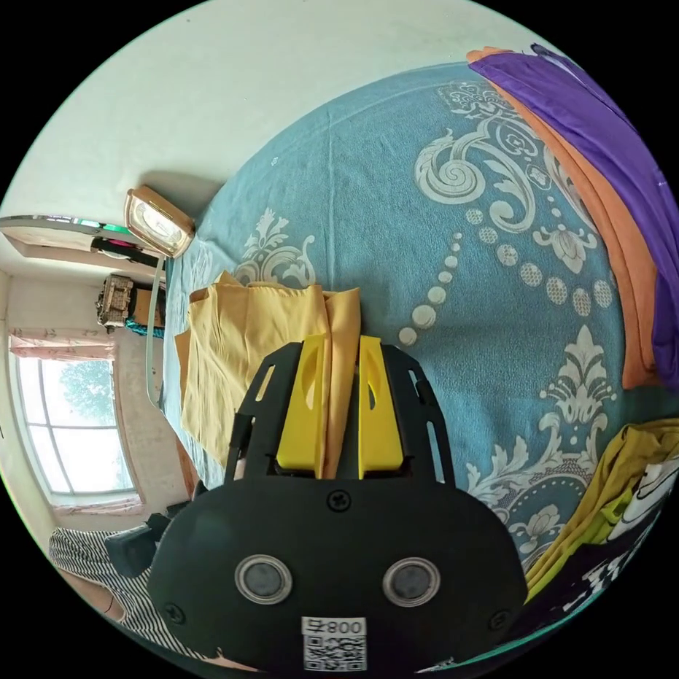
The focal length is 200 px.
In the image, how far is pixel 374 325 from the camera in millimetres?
168

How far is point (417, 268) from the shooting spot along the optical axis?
149mm

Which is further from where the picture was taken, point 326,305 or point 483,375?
point 326,305

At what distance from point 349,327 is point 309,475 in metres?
0.127

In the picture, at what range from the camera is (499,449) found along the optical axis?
9.9 cm

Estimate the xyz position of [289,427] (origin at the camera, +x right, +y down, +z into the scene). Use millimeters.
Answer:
(-18, 31, 68)

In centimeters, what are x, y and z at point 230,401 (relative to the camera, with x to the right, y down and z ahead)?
(-18.7, 10.5, 30.9)

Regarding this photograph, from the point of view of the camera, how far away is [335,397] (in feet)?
0.547

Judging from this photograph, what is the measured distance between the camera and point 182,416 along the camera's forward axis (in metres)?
0.465

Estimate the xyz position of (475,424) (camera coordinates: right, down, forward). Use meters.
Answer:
(0.093, 0.057, 0.113)

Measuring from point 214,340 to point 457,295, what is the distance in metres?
0.336

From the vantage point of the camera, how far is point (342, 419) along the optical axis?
168mm

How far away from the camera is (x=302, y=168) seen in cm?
23.9

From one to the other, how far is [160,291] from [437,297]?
2.528 meters

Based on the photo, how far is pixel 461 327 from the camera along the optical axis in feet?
0.417

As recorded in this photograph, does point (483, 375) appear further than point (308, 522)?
Yes

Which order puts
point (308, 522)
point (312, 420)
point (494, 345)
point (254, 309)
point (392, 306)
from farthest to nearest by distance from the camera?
1. point (254, 309)
2. point (392, 306)
3. point (494, 345)
4. point (312, 420)
5. point (308, 522)

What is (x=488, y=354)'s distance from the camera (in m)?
0.114

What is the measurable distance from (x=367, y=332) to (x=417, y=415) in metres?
0.105

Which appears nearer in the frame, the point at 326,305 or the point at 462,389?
the point at 462,389

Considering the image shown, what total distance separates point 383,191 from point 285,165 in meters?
0.223

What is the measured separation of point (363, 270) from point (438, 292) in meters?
0.071

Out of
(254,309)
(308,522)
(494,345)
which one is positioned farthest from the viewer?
(254,309)
